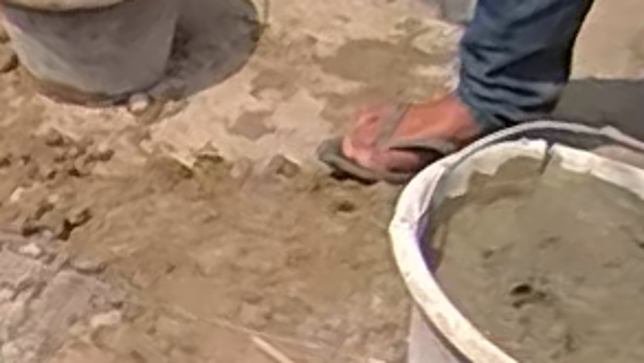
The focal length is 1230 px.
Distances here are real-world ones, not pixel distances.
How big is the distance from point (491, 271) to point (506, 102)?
481 mm

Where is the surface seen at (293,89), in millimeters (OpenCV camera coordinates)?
(-36, -115, 1534)

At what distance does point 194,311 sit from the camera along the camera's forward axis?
1.122 meters

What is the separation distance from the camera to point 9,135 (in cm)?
146.6

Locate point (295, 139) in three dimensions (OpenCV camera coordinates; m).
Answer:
(-0.032, -0.050, 1.476)

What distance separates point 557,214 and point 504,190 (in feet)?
0.146

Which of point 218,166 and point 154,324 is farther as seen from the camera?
point 218,166

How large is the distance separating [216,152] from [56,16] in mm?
249

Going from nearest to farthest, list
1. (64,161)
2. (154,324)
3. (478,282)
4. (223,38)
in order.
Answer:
(478,282) → (154,324) → (64,161) → (223,38)

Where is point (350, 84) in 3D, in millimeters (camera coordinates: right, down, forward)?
(35, -122, 1563)

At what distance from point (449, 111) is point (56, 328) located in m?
0.601

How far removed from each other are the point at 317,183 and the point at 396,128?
0.108 meters

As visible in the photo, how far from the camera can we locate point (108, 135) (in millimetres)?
1471

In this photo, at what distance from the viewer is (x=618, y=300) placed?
92.1cm

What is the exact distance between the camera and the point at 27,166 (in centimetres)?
138.3

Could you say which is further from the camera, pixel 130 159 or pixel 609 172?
pixel 130 159

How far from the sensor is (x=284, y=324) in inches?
43.92

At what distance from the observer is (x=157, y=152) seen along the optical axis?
1450 millimetres

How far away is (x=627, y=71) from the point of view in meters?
1.649

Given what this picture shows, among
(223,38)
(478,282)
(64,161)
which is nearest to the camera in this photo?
(478,282)

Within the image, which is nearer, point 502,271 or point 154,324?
point 502,271

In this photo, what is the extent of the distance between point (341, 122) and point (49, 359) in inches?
25.83

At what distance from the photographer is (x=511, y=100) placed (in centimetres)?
137.5
